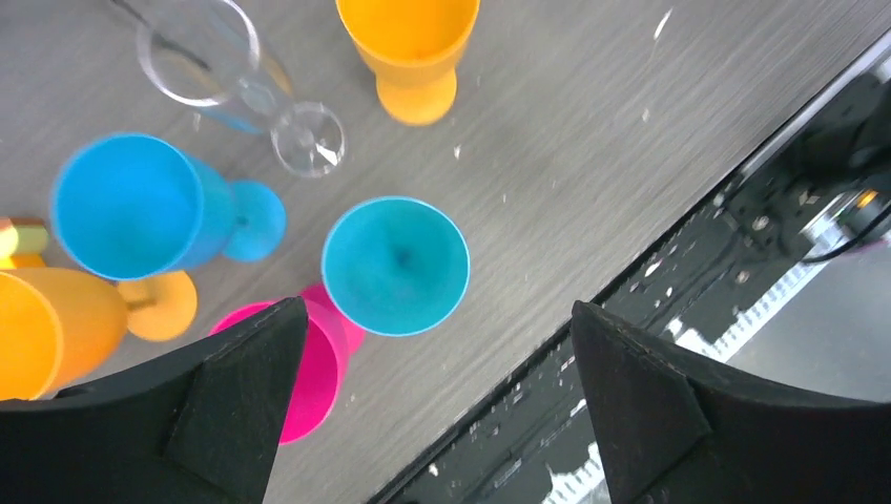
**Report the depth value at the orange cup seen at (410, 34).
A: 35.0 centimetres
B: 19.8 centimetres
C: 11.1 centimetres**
A

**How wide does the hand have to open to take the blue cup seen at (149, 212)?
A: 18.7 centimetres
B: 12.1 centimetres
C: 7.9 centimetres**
C

